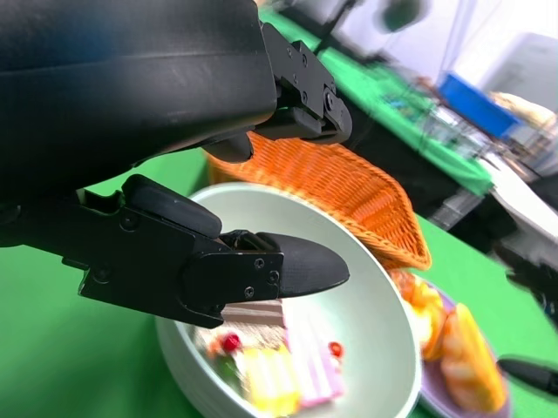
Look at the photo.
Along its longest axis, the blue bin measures 24.2 centimetres.
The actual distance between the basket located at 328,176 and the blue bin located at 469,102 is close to 75.5 centimetres.
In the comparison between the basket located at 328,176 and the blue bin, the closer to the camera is the basket.
